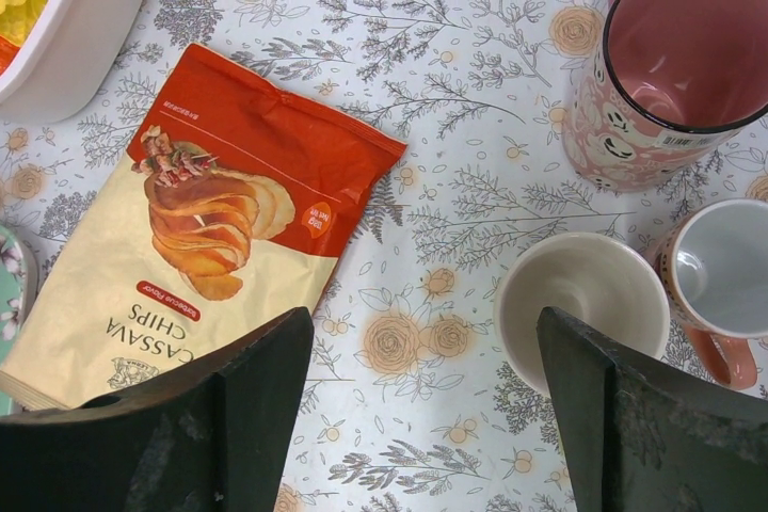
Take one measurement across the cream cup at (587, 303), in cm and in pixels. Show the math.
Real size ≈ 8.0 cm
Edges: (496, 335), (659, 279)
Size in the image = √((659 − 496)² + (335 − 279)²) = 172 px
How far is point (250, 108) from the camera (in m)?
0.34
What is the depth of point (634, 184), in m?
0.29
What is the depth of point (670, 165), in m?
0.25
